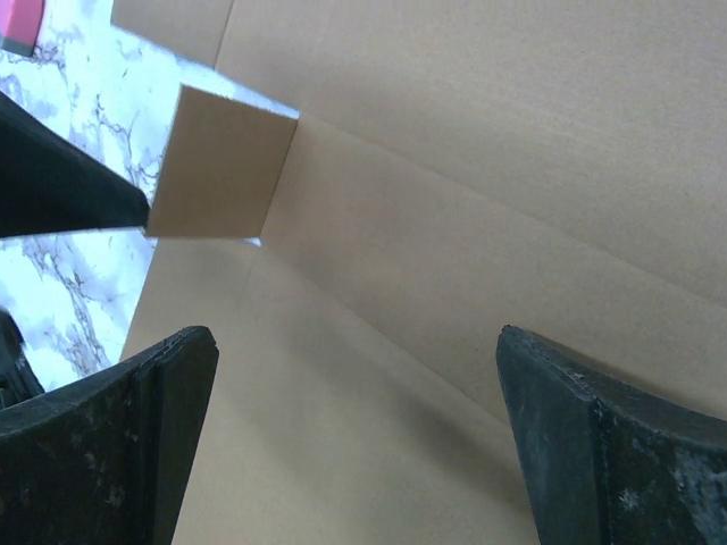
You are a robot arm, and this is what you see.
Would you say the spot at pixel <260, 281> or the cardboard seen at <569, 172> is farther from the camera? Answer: The spot at pixel <260, 281>.
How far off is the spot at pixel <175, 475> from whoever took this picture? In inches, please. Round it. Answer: About 5 in.
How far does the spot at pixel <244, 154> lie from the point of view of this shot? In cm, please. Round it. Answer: About 20 cm.
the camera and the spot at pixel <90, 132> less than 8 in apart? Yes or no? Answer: No.
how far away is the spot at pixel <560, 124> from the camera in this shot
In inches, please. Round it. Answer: About 6 in.
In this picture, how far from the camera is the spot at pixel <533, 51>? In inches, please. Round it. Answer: About 6 in.
